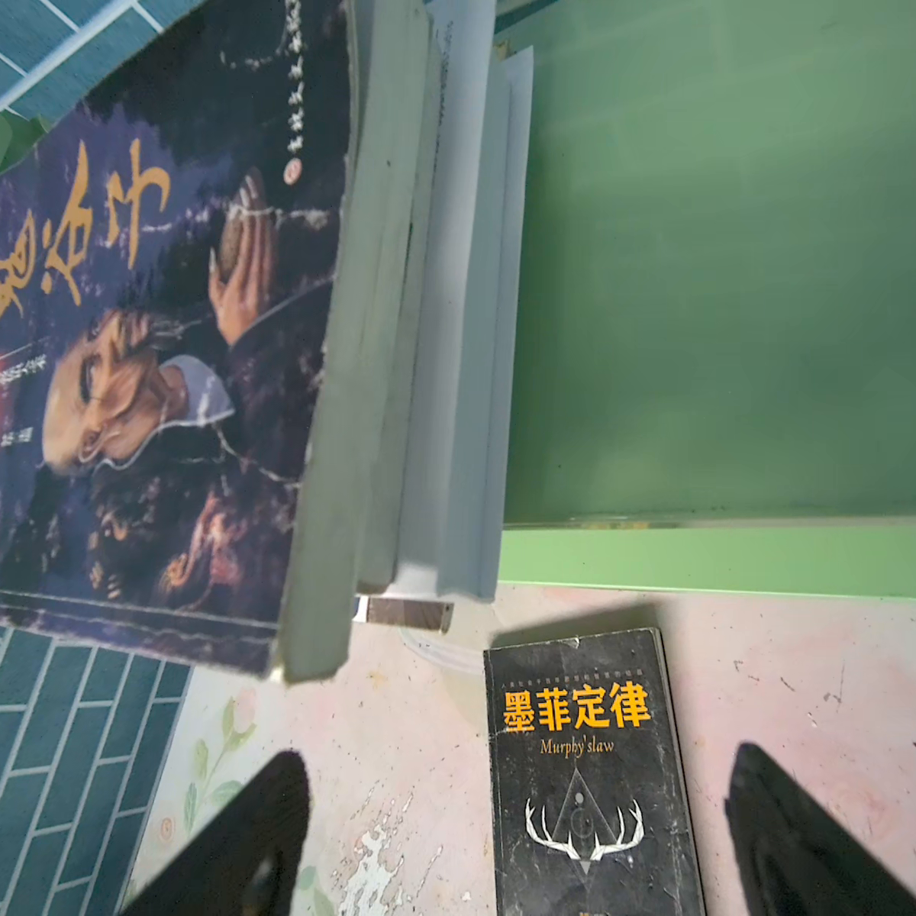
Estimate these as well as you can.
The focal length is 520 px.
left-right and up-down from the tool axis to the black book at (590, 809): 6.0cm to the right, 26.8cm down
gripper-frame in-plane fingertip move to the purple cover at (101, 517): 9.7cm to the left, 2.4cm up
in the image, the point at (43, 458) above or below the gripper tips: above
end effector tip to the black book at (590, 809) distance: 31.9cm
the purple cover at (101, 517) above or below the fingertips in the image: above
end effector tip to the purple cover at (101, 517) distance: 11.1cm
